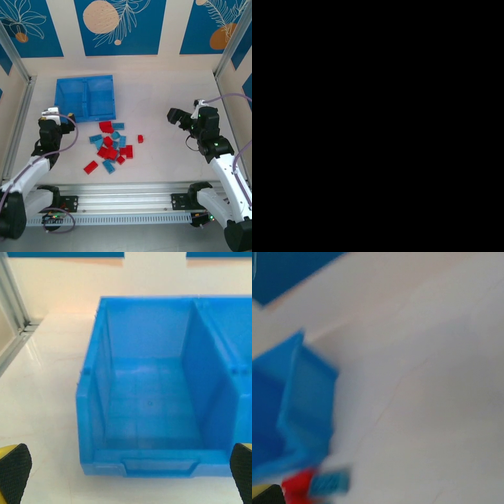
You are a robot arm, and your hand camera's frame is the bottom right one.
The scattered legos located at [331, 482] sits 33.8 cm from the gripper's fingertips.
